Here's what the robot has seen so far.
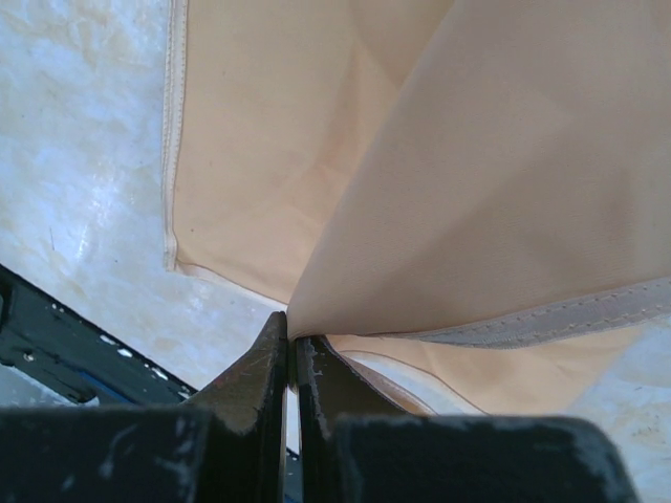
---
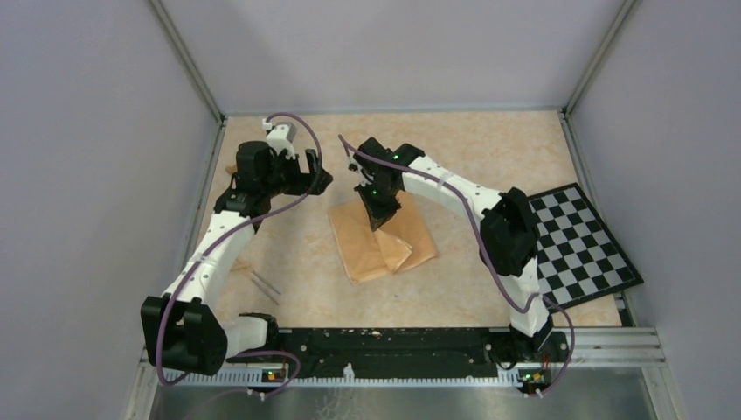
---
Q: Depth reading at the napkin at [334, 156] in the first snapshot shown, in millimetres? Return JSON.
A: {"result_mm": 212}
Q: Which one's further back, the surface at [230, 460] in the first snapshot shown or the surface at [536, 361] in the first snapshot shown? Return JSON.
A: {"result": "surface at [536, 361] in the first snapshot shown"}
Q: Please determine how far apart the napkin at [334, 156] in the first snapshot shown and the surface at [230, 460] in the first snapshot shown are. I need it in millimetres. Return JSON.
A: {"result_mm": 182}
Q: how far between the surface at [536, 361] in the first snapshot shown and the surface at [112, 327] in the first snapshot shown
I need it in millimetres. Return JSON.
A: {"result_mm": 288}
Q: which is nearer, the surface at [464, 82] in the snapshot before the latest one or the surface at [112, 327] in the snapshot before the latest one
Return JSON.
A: {"result": "surface at [464, 82] in the snapshot before the latest one"}
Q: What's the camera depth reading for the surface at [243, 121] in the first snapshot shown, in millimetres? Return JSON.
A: {"result_mm": 212}
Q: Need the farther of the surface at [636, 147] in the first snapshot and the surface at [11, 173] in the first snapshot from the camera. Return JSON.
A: {"result": "surface at [11, 173] in the first snapshot"}
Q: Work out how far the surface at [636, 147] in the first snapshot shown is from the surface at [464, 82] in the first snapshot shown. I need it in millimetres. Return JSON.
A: {"result_mm": 65}
